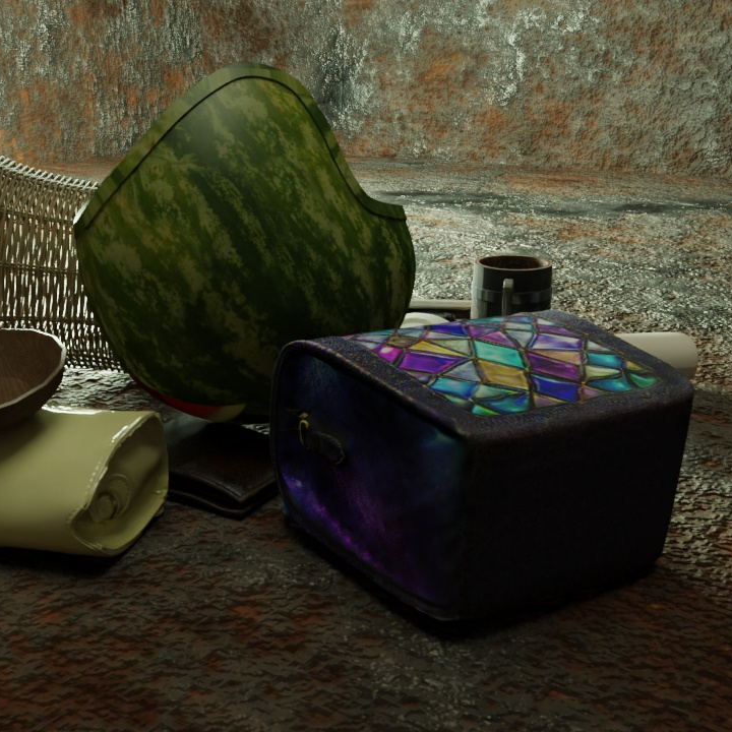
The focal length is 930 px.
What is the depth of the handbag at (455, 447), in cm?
58.6
